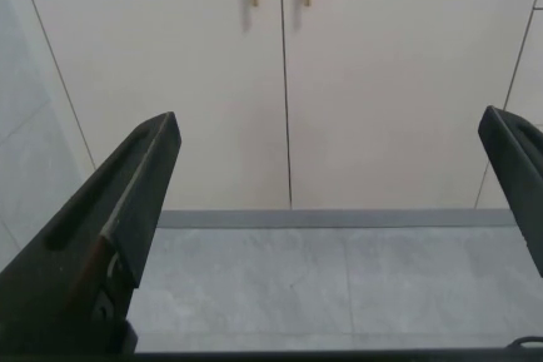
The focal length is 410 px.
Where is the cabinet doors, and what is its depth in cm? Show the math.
Position in the image: (403, 62)
Endpoints: (287, 59), (516, 59)
Span in pixels = 516 - 287 = 229 px
Physical span: about 39.6 cm
Depth = focal length * physical span / span in pixels = 410 * 39.6 / 229 = 70.9 cm
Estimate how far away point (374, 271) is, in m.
0.89
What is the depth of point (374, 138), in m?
0.79
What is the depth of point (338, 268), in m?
0.89
